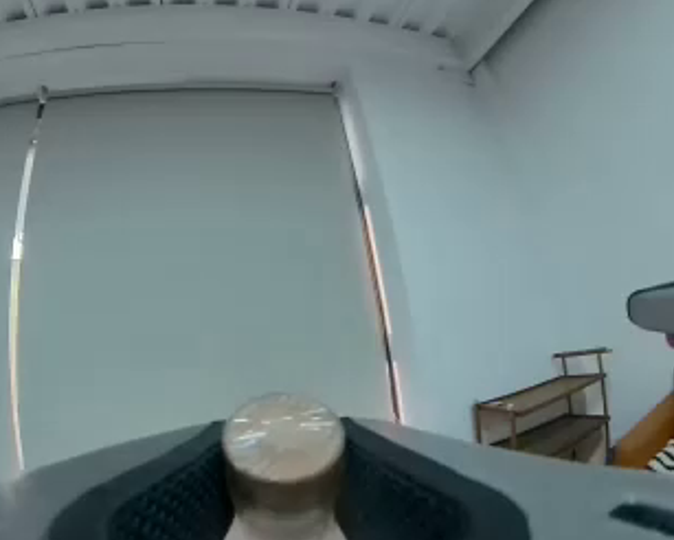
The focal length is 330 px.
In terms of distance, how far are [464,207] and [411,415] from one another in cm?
113.0

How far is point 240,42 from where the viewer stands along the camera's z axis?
150.9 cm

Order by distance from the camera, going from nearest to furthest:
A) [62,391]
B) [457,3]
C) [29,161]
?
[62,391], [29,161], [457,3]

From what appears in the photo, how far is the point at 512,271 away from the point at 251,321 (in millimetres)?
1471

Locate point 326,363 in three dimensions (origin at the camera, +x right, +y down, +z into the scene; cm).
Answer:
(-4.5, 43.9, 153.9)

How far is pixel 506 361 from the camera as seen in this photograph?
169.4 centimetres

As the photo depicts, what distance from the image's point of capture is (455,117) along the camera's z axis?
201.6 cm

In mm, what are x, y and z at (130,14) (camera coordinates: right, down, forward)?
(-1048, -1389, 1269)

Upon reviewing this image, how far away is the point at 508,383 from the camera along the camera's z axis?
1.670m

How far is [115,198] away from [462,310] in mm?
1777

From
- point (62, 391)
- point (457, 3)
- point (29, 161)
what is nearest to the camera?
point (62, 391)

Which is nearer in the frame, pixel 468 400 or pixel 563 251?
pixel 468 400

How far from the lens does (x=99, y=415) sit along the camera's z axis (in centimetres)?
110.1

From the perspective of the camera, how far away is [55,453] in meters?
0.983

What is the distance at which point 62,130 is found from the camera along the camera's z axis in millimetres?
1268

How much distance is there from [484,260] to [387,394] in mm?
874

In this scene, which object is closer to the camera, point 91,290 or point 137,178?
point 91,290

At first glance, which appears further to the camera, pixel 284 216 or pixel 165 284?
pixel 284 216

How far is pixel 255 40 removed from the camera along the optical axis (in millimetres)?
1528

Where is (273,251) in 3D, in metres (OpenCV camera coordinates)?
(-0.303, -0.090, 1.564)

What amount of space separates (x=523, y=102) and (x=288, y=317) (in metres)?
1.973

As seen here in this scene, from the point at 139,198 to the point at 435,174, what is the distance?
1.556 metres

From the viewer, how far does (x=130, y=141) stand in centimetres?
140.2
